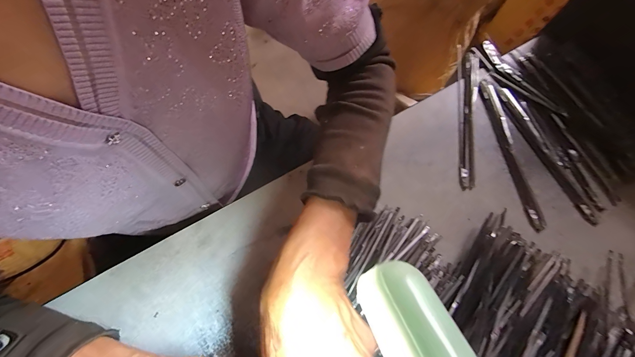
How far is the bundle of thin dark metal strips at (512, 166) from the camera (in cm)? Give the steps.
Opposite edges: (483, 81), (540, 232)
Actual size ≈ 19.0 cm
Size in the image = √((540 − 483)² + (232 − 81)²) = 161 px
Focal length ≈ 280 px
Distance from the camera = focal length × actual size / size in the image = 280 × 19.0 / 161 = 33.0 cm
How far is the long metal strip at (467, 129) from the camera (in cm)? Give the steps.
Opposite edges: (469, 52), (465, 190)
Actual size ≈ 17.1 cm
Size in the image = √((469 − 465)² + (190 − 52)²) = 138 px
Distance from the camera = focal length × actual size / size in the image = 280 × 17.1 / 138 = 34.7 cm
